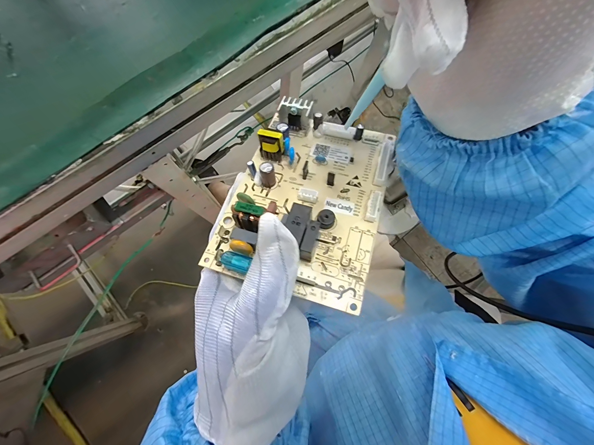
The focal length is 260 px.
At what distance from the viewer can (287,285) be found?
13.0 cm

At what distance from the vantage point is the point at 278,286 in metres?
0.13

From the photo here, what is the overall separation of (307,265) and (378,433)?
0.13 meters

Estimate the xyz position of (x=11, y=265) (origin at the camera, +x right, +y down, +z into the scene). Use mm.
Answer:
(-400, 61, 360)

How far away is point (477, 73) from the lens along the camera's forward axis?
10.3 cm

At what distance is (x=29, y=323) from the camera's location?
0.90 metres

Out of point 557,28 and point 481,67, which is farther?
point 481,67

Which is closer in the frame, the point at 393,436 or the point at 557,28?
the point at 557,28

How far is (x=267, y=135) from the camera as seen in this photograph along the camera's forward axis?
17.6cm

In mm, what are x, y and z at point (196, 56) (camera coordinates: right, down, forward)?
(-108, -179, 278)

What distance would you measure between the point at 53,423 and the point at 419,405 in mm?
1211

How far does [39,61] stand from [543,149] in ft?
1.45

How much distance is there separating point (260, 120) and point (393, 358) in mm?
1090

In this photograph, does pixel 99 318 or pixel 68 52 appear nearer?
pixel 68 52

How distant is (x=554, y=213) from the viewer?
0.15 metres

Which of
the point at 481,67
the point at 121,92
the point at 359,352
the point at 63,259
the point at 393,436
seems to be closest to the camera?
the point at 481,67

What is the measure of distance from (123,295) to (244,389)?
1.05m

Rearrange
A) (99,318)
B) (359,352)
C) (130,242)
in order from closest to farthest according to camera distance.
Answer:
(359,352)
(99,318)
(130,242)

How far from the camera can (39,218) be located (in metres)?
0.28

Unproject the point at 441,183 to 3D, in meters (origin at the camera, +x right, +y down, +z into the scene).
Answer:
(0.083, -0.022, 0.149)

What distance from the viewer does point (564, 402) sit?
136 millimetres

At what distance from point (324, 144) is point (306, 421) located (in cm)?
20.5

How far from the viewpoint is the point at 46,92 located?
266mm
